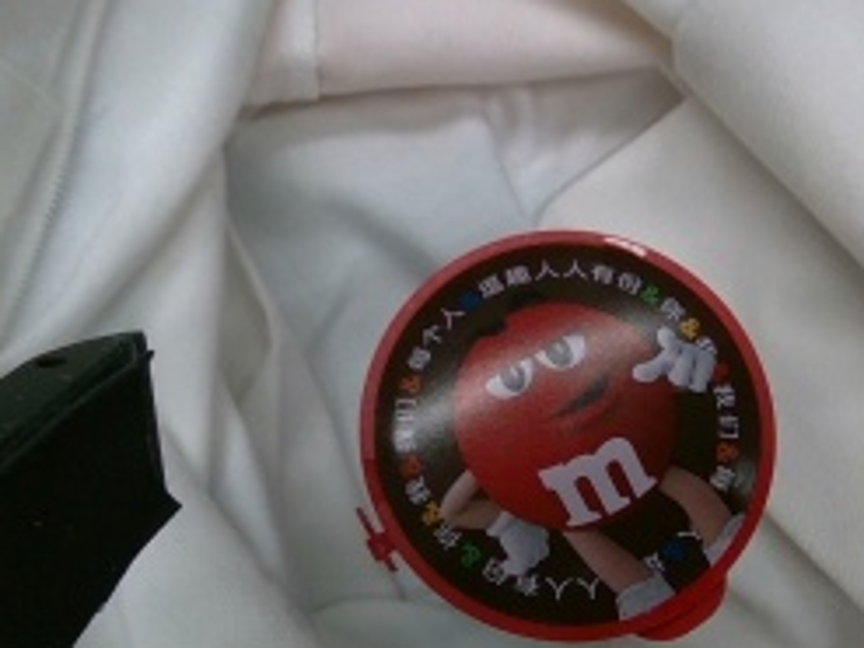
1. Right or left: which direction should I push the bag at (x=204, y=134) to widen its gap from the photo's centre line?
left
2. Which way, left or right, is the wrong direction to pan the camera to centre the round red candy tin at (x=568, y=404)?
left
